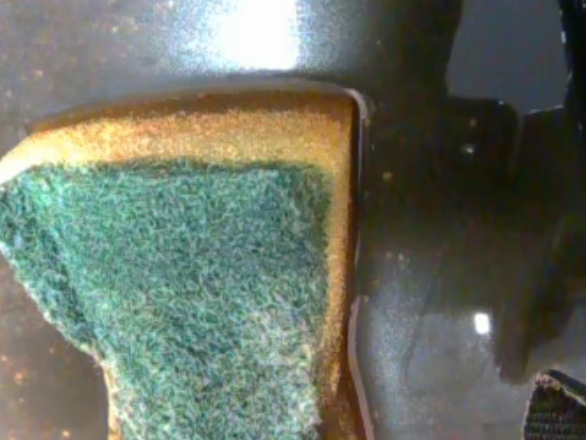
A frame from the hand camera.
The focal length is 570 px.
Input: Find the left/right offset of the sponge seen at (166, 207) relative to the tips of the gripper. Give it in mm. Roughly is fine. Digits only. Use signs: + is right.
Output: -12
Input: up/down in my cam frame to face the sponge seen at (166, 207)
Output: up
